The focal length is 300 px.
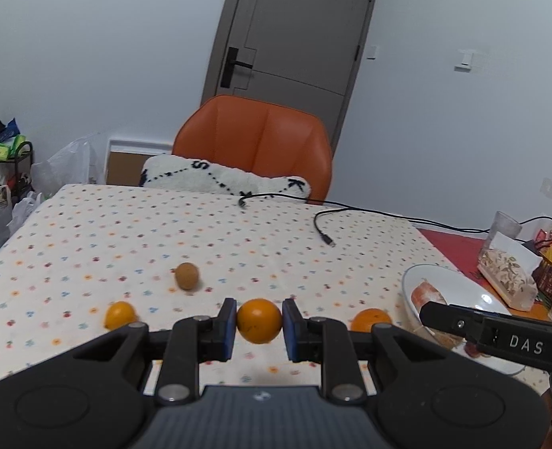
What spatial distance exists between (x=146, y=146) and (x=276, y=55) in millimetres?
899

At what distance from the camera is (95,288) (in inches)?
9.38

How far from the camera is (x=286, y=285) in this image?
0.33m

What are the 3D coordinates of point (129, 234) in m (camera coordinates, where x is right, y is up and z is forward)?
(-0.181, -0.011, 0.335)

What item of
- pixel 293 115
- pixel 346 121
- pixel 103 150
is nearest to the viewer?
pixel 293 115

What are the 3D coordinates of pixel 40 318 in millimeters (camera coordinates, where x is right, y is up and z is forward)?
(-199, -78, 184)

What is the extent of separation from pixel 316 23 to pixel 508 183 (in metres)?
1.35

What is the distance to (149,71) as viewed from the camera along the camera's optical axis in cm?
134.0

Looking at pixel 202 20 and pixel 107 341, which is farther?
pixel 202 20

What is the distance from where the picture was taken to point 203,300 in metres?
0.27

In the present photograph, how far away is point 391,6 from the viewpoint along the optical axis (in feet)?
4.31

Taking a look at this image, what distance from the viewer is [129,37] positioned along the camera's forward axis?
1.21 metres

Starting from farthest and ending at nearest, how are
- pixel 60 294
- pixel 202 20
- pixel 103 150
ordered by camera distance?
1. pixel 103 150
2. pixel 202 20
3. pixel 60 294

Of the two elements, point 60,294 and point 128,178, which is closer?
point 60,294

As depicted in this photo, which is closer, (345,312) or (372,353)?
(372,353)

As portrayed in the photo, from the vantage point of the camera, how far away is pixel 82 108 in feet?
4.26

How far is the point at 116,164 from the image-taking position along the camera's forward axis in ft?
4.67

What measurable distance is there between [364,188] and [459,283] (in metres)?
1.25

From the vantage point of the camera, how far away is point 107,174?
1423 mm

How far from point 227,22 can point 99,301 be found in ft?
5.26

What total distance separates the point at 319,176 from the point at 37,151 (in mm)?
1620

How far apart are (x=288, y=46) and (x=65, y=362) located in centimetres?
178.2

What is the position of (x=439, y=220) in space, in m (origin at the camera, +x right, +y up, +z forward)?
(0.672, 0.021, 1.087)
